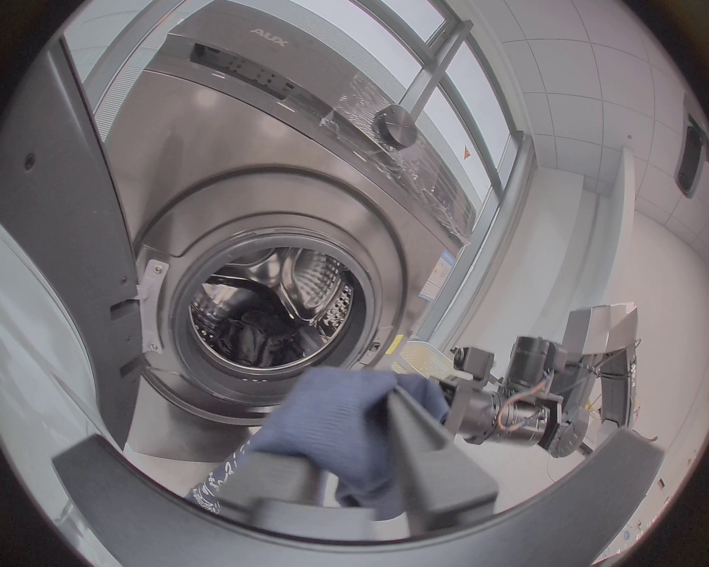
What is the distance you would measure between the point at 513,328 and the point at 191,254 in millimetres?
2638

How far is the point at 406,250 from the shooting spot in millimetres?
314

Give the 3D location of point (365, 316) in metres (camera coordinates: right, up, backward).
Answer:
(0.021, -0.061, -0.337)

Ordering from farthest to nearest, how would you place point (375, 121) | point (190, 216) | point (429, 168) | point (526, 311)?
point (526, 311), point (429, 168), point (375, 121), point (190, 216)

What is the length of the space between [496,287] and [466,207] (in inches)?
88.81

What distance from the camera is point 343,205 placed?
23.6 cm

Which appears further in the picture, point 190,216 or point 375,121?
point 375,121

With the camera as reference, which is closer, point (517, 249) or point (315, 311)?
point (315, 311)

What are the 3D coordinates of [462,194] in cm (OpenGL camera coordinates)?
(21.2, 17.3, -32.6)

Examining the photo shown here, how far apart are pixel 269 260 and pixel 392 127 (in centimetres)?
41.8

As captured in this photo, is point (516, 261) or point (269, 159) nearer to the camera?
point (269, 159)

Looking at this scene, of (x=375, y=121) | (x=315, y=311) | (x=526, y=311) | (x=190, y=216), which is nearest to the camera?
(x=190, y=216)

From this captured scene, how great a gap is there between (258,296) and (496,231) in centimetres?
233.3

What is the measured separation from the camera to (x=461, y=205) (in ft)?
1.094

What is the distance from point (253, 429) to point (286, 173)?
47.4 cm

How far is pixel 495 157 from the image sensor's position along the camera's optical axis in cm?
153.2

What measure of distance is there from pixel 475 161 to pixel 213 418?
229.5cm

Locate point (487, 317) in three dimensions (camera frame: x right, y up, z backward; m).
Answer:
(1.621, -0.423, -2.016)

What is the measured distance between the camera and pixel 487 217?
1805 mm

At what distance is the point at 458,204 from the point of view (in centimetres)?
32.7

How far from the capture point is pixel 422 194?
26.9 centimetres

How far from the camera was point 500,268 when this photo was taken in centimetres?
201.1

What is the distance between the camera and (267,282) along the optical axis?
51.0 centimetres
